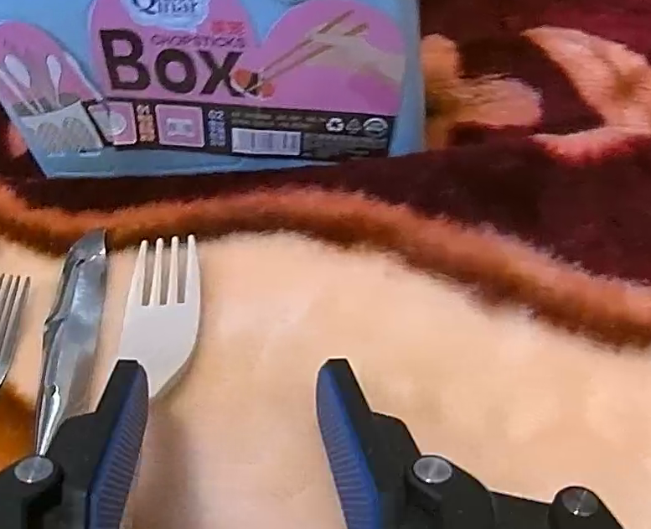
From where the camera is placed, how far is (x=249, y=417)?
0.133m

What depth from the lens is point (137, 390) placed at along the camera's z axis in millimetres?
107

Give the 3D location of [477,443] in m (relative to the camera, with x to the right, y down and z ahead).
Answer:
(0.039, 0.045, 0.121)

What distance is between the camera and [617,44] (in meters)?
0.223

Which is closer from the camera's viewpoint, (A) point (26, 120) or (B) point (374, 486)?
(B) point (374, 486)

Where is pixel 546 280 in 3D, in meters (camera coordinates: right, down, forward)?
(0.068, 0.005, 0.147)

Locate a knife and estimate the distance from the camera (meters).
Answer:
(76, 322), 0.157 meters

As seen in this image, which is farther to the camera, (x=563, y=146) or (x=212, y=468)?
(x=563, y=146)

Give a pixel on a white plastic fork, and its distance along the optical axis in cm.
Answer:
[156, 315], 15.6 cm

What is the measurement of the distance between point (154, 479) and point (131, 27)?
0.477 ft

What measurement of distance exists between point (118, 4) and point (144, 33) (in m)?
0.014

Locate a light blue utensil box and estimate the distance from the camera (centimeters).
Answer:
(203, 64), 16.6 centimeters

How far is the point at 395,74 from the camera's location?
6.70 inches

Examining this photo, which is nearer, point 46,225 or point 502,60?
point 46,225

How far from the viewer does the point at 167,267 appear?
17.0 centimetres

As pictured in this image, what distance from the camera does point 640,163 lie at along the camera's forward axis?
16.5 centimetres

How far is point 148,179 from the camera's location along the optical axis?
20.7cm

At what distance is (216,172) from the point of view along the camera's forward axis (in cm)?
20.3

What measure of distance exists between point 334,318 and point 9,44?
0.539 feet
